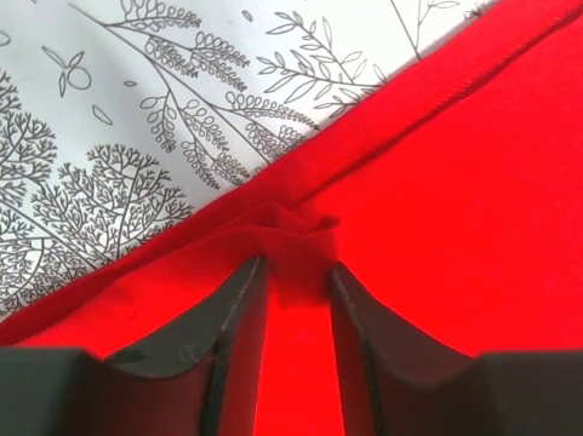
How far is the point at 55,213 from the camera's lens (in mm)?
140

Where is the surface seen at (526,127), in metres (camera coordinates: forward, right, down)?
(0.150, 0.075, -0.029)

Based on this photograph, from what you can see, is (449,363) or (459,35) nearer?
(449,363)

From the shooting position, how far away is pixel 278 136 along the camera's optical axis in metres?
0.14

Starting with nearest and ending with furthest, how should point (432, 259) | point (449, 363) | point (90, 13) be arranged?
point (449, 363)
point (90, 13)
point (432, 259)

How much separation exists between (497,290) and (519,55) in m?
0.10

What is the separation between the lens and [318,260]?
0.490 feet

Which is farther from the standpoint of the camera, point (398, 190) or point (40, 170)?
point (398, 190)

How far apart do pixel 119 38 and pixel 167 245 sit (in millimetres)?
63

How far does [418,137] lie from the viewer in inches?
5.65

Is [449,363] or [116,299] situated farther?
[116,299]

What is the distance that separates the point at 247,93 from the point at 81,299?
0.09 meters

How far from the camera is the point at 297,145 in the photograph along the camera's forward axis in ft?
0.47

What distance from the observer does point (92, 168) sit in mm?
134

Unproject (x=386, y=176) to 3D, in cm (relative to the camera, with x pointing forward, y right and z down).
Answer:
(15.0, 3.0, -1.3)

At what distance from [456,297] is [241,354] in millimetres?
120

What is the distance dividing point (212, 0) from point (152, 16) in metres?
0.01

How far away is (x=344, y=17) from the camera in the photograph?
0.12 meters

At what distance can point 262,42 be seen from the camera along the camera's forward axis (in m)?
0.12

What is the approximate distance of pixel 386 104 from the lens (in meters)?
0.14

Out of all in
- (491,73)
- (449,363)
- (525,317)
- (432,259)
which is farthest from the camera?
(525,317)

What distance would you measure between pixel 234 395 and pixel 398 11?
10.3 cm

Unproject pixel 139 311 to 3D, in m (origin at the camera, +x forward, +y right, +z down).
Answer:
(0.154, -0.049, 0.030)
